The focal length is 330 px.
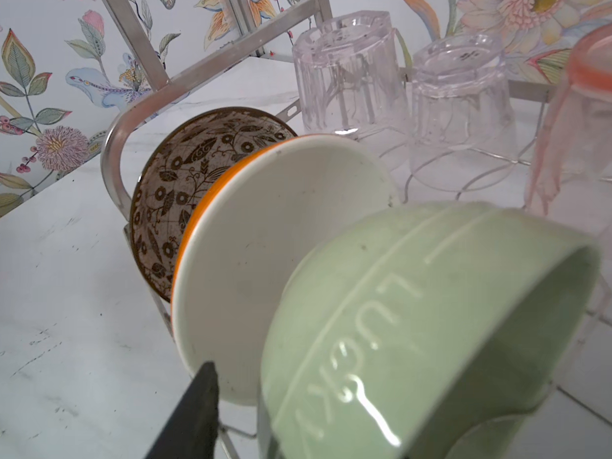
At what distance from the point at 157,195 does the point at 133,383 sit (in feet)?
0.52

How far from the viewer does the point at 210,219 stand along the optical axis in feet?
0.37

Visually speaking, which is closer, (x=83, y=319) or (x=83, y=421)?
(x=83, y=421)

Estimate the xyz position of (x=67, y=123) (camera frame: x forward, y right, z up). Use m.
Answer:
(0.578, -0.460, 0.190)

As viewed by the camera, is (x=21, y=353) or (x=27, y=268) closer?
(x=21, y=353)

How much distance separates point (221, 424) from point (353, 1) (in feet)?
1.71

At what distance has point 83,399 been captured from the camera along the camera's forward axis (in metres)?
0.26

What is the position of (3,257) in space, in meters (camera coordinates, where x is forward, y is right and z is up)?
(0.429, -0.423, -0.038)

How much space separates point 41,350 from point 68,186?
32.6 centimetres

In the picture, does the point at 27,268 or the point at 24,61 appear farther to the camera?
the point at 24,61

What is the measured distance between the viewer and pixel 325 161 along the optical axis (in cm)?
13.6

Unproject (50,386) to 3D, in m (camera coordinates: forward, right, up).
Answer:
(0.274, -0.215, -0.123)

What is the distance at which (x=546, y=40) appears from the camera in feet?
1.13

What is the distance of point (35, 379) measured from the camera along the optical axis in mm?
282

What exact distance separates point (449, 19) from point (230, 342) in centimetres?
43.2

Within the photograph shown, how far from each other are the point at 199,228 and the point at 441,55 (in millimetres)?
177

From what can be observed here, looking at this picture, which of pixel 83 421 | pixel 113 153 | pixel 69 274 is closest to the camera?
pixel 113 153

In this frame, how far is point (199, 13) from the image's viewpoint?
638 millimetres

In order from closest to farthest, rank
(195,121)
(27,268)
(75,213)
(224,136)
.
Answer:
(195,121) → (224,136) → (27,268) → (75,213)

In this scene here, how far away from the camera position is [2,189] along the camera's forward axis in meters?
0.56

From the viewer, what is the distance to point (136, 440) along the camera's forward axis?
8.96 inches

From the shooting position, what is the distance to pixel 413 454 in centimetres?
13.2

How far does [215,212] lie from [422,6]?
0.43 metres
